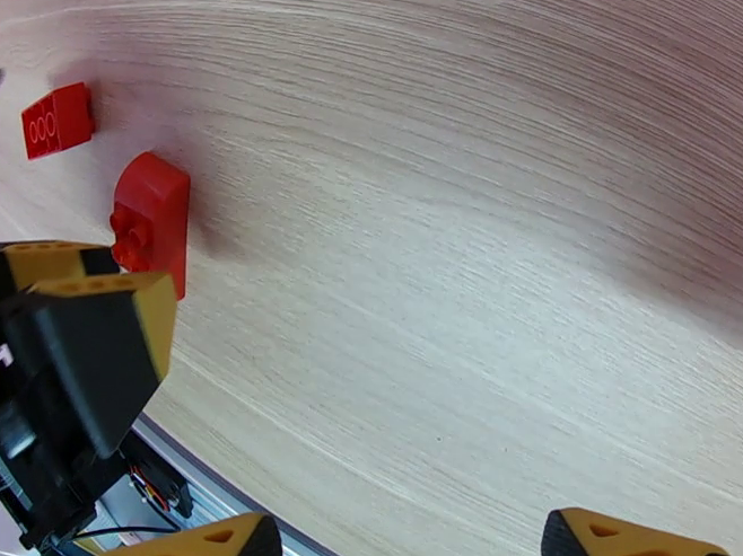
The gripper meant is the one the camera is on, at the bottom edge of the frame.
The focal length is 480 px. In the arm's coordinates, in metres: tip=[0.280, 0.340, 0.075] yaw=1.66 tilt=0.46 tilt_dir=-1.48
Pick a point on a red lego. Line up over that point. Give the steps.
Red lego: pixel (149, 219)
Spot straight below the gripper: (509, 371)
Offset right in the image ≈ -0.136 m
Offset up in the image ≈ 0.040 m
Image right, in the arm's axes = (cos(yaw), sin(yaw)) = (cos(1.66), sin(1.66)) = (-0.089, 0.996)
Image up, in the arm's axes = (-sin(yaw), cos(yaw)) = (-0.996, -0.089)
Move = offset right × image right + offset up × image up = -0.136 × (-0.089, 0.996) + 0.040 × (-0.996, -0.089) = (-0.028, -0.139) m
Goal = tip + move = (0.280, 0.340) + (-0.028, -0.139) = (0.252, 0.201) m
Distance to move = √((-0.028)² + (-0.139)²) = 0.142 m
Lined up before the move (within 0.02 m)? 0.142 ≥ 0.02, so no
